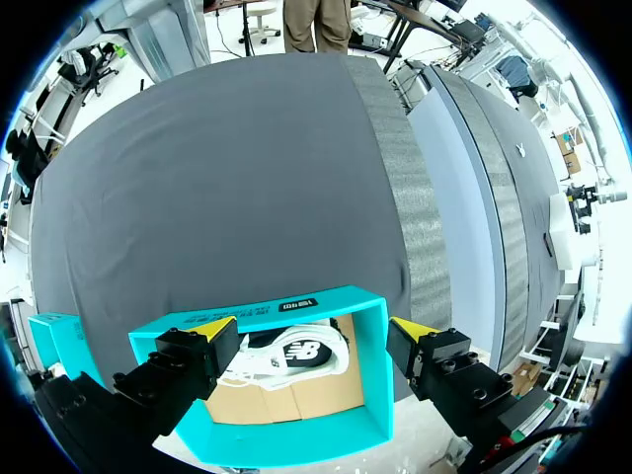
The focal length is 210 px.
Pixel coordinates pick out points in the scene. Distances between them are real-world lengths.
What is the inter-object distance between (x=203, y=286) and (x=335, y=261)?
0.251 metres

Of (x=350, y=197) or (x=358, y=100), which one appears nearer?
(x=350, y=197)

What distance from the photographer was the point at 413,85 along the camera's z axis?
3.645ft

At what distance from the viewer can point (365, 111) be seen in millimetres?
429

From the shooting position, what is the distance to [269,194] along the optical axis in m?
0.376

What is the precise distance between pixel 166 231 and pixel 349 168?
0.393m

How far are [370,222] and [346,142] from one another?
0.594ft

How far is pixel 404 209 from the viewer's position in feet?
1.364

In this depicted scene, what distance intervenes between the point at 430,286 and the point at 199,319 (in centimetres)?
45.8

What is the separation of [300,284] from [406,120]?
48.6 cm

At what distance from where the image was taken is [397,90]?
1302 mm

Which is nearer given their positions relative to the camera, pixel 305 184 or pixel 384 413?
pixel 384 413

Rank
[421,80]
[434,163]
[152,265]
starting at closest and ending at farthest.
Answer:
[152,265] → [434,163] → [421,80]

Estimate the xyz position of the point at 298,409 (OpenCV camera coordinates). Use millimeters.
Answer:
(-33, 355, 338)

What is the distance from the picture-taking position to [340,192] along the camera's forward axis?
1.301ft

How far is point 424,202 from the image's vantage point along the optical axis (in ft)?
1.400

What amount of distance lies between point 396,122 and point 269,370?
59.4cm

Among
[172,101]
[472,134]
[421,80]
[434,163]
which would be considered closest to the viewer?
[172,101]

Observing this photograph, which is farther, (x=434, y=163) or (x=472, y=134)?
(x=434, y=163)

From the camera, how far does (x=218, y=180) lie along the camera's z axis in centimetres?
36.5

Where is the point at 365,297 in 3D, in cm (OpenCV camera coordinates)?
(6.9, 7.4, 26.5)

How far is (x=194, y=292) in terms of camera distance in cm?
33.9

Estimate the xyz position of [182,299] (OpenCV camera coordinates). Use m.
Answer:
(-0.254, 0.111, 0.333)
